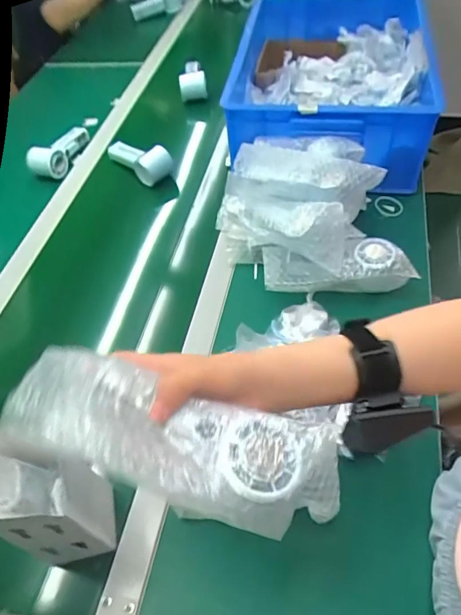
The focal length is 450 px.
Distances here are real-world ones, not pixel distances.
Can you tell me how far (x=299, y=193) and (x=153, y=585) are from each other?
51.8 centimetres

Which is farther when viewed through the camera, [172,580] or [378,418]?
[172,580]

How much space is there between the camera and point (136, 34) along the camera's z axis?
4.280 ft

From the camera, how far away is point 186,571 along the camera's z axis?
1.489 feet

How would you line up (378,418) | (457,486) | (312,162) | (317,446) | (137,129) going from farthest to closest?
(137,129) > (312,162) > (457,486) > (378,418) > (317,446)

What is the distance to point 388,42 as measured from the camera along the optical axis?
3.006 ft

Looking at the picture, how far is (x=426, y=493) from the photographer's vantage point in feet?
1.830

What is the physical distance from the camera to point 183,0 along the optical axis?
50.78 inches

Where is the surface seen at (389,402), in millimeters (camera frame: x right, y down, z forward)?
(124, 75, 356)

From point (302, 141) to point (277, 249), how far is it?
0.173 m

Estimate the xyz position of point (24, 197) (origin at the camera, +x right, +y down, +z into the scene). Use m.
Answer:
(-0.610, -0.324, 1.346)

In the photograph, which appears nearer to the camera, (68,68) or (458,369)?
(458,369)

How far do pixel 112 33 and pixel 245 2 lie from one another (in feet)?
1.233

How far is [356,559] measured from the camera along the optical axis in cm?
45.3

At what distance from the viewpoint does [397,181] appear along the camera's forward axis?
86.8cm

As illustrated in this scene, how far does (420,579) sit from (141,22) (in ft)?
4.708

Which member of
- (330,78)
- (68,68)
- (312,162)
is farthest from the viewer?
(68,68)

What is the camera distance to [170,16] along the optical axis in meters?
1.316

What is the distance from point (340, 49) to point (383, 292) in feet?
2.166

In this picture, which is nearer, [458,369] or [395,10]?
[458,369]

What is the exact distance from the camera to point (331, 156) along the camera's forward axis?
0.671 metres

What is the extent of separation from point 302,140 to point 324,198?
0.371 feet

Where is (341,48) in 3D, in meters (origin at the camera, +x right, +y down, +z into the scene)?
(0.248, -0.577, 1.014)
